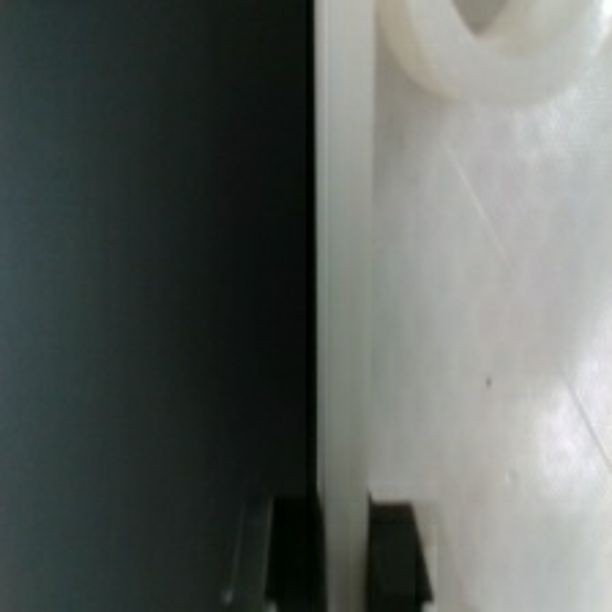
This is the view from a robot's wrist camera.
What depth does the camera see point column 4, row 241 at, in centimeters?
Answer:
10.9
